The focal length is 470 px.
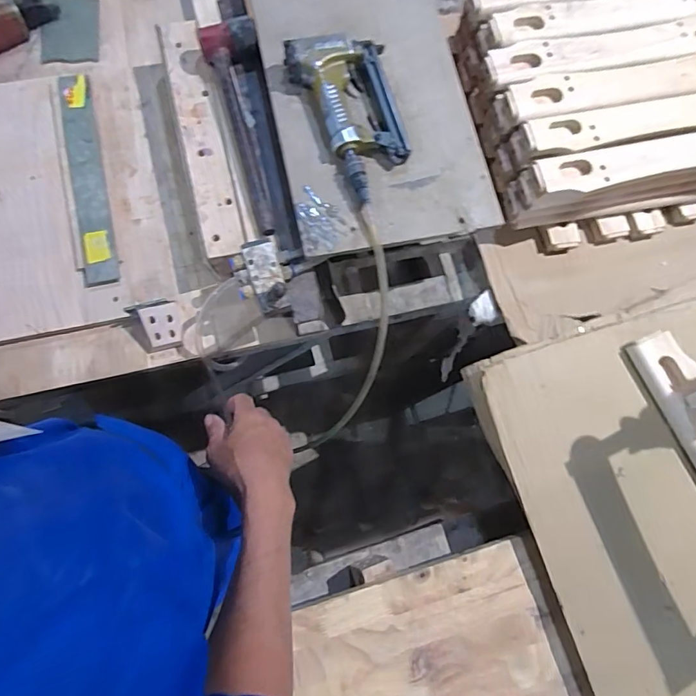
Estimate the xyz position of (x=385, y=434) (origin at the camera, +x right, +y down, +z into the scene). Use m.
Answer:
(0.125, 0.291, 1.586)

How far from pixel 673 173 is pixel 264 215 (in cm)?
69.3

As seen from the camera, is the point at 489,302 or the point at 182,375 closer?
the point at 489,302

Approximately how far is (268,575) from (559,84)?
2.892ft

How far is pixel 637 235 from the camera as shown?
0.927 metres

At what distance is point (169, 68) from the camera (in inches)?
29.35

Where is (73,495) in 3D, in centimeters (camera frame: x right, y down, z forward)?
(-18.4, 9.8, 31.0)

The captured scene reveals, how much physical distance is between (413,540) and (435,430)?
759 mm

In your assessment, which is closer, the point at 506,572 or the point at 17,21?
the point at 506,572

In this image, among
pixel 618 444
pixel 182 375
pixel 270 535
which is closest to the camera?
pixel 270 535

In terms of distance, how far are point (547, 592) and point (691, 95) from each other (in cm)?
86.9

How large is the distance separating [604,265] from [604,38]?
394 millimetres

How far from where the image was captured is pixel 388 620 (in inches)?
26.36

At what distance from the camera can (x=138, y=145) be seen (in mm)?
789

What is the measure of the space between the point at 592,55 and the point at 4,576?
3.439ft

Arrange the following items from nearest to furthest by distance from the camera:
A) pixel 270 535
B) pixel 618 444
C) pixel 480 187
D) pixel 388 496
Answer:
pixel 270 535 → pixel 480 187 → pixel 618 444 → pixel 388 496

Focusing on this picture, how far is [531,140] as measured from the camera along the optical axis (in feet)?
2.608

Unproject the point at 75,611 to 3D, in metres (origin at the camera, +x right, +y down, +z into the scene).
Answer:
(-0.133, 0.128, 0.226)

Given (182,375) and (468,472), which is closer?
(182,375)

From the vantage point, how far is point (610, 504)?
71.4cm

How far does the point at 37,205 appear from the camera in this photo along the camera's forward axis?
73.0 centimetres

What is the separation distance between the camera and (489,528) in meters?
0.801

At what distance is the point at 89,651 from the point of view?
217mm
